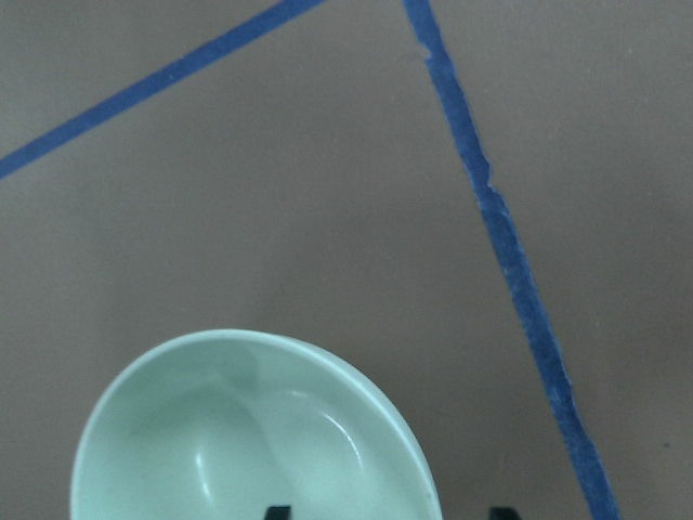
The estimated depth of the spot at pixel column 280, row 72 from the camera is 8.6 in.
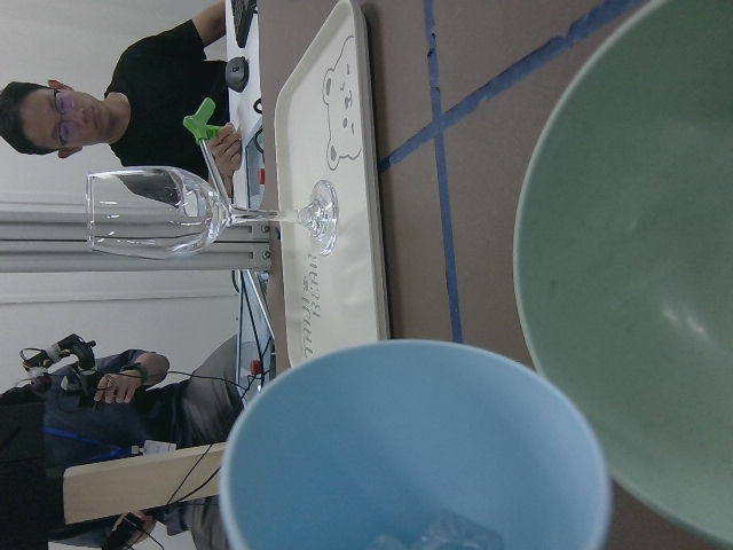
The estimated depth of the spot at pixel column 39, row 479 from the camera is 41.2 in.
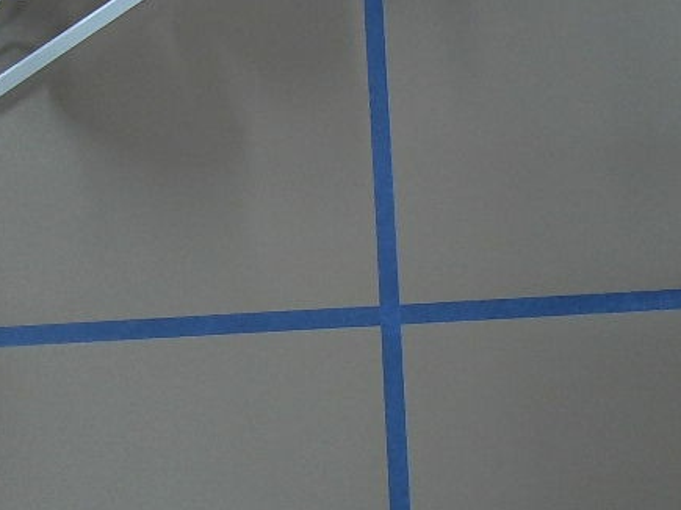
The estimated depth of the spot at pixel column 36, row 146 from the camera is 15.2 in.
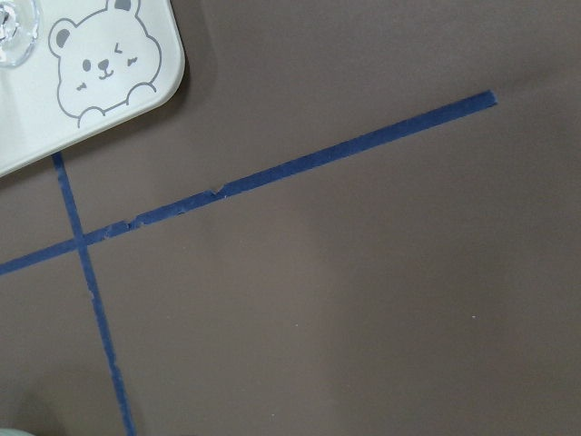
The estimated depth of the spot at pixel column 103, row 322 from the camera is 13.6 in.
